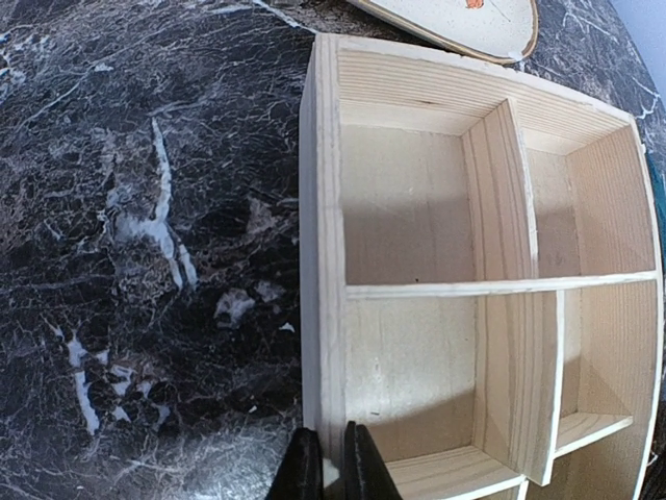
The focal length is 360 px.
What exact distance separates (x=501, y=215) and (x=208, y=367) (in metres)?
0.129

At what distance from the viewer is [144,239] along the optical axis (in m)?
0.124

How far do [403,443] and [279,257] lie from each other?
93 mm

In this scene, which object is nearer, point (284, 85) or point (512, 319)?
point (512, 319)

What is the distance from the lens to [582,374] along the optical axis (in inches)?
5.99

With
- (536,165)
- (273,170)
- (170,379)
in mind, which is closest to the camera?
(170,379)

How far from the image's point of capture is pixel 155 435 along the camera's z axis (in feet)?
0.380

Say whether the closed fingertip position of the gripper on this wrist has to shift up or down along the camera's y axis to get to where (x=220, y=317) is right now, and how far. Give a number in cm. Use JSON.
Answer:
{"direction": "up", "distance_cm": 2.7}

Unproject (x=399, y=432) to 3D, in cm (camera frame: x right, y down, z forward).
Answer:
(3.1, 7.5, 13.3)

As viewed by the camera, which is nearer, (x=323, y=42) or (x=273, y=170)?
(x=323, y=42)

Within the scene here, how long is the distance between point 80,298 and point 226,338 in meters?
0.060

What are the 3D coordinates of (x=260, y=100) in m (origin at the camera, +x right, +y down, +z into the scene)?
(-0.028, -0.066, 0.144)

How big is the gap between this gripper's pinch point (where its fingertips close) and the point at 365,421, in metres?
0.046

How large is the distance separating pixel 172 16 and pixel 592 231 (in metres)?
0.241

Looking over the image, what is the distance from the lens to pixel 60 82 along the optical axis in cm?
11.8

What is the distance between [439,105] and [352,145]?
0.134ft

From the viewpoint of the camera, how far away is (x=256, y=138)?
0.142 meters

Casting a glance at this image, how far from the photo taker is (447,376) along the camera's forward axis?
140mm

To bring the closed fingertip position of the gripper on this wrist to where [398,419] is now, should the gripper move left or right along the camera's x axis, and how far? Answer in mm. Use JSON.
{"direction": "right", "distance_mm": 28}

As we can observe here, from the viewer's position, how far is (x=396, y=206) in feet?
0.486

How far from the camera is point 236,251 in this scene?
0.135 meters

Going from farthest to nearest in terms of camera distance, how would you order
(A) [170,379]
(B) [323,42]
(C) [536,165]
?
(C) [536,165] → (A) [170,379] → (B) [323,42]

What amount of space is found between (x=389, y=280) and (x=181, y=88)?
12.0cm

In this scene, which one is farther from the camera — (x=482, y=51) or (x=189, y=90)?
(x=482, y=51)

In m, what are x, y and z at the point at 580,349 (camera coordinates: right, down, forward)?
(0.139, 0.053, 0.155)

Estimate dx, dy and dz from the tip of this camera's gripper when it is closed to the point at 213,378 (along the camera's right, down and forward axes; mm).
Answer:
(-44, -4, 35)

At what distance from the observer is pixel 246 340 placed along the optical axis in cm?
13.1
